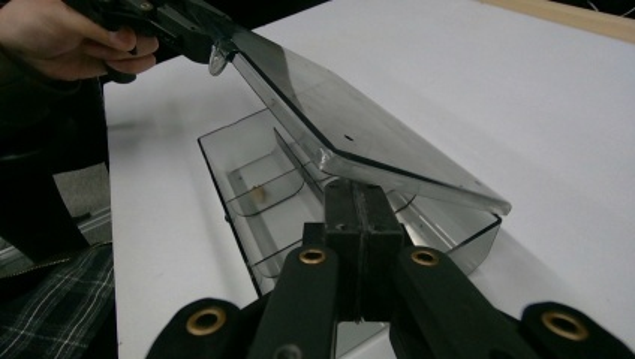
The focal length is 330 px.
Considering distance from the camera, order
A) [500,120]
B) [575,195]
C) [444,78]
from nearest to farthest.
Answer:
[575,195], [500,120], [444,78]

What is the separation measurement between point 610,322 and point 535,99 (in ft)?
0.63

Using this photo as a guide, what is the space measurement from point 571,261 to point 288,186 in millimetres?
184

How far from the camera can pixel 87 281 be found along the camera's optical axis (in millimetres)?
299

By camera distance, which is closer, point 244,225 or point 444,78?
point 244,225

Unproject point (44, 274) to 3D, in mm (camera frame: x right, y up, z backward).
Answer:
(-279, -97, -330)

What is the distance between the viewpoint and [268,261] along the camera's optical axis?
0.705 feet

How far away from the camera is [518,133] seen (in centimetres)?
26.0

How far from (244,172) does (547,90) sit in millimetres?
280

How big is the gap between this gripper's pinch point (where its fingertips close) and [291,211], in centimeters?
13.7

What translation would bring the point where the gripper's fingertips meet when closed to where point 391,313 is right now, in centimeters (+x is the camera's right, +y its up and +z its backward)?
(0.9, -2.5, 3.6)

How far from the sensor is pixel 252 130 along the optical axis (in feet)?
0.90

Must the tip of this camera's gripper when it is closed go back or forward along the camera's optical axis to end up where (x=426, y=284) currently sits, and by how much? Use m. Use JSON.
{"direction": "back", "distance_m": 0.050}

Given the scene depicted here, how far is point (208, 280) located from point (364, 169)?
0.544 ft

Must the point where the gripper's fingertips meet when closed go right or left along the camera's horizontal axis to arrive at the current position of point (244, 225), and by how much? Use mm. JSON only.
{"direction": "left", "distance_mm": 62}

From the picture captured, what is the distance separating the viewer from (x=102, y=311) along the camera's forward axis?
28.2cm

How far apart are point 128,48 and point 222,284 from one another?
19.5 cm

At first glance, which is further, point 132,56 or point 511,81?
point 511,81

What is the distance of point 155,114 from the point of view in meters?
0.40

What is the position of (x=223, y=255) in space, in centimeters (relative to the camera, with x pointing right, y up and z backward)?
(-6.7, -5.4, -23.3)

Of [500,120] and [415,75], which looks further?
[415,75]

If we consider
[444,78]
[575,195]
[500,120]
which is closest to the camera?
[575,195]

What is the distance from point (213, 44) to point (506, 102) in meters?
0.25

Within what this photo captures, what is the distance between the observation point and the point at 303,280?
0.07 metres

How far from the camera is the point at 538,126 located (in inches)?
10.29

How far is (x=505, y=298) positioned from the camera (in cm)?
17.8

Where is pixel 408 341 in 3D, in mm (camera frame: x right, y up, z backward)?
(19, -33, -67)
